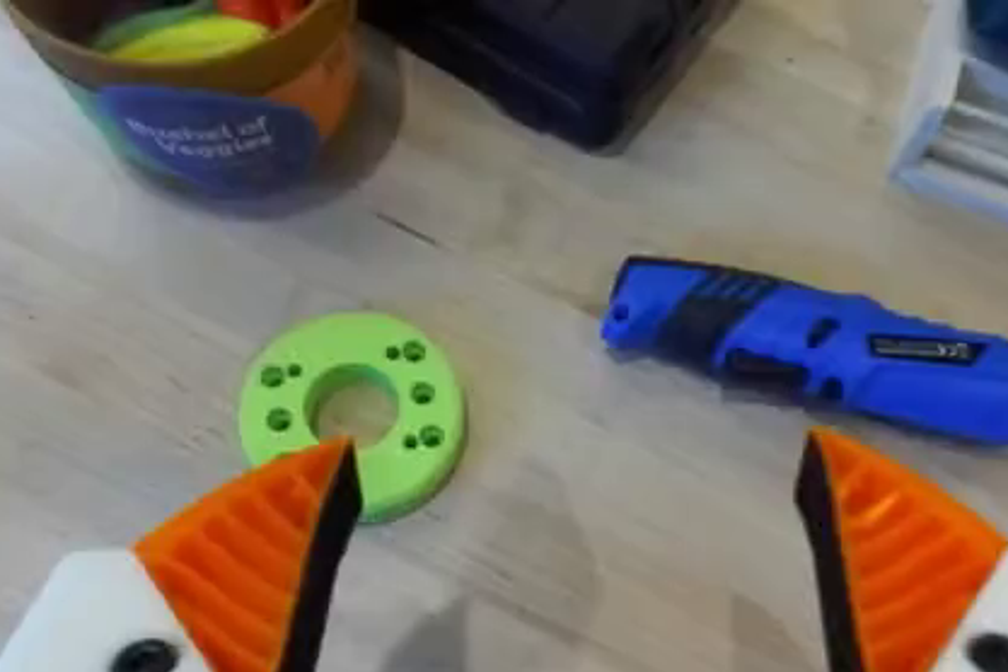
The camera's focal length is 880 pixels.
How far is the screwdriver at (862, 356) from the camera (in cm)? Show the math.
Actual size ≈ 4.8 cm
Edge pixels: (849, 411), (876, 301)
Size in pixels = sqrt((876 - 849)^2 + (411 - 301)^2) = 113 px
Distance = focal length * actual size / size in pixels = 880 * 4.8 / 113 = 37.4 cm
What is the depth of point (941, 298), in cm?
42.6
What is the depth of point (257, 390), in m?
0.35
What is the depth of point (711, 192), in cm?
43.6
